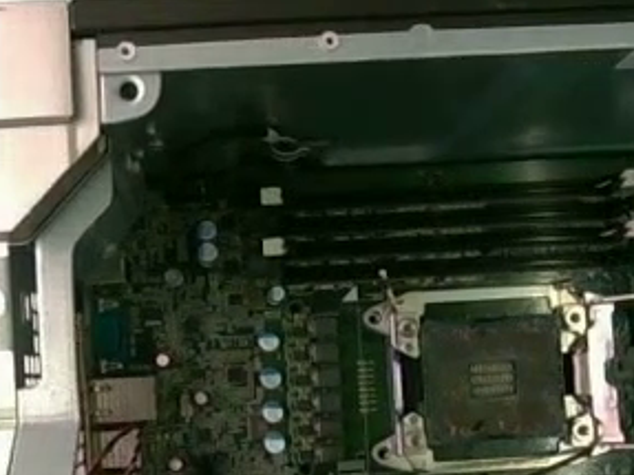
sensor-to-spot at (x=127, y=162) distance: 0.261 metres.
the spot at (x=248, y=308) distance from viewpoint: 0.359 metres.
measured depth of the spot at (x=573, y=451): 0.362 metres.
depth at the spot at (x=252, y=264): 0.357 metres.
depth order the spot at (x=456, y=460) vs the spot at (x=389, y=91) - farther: The spot at (x=456, y=460).
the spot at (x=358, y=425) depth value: 0.356 metres.
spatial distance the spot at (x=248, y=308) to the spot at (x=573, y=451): 0.146 metres.
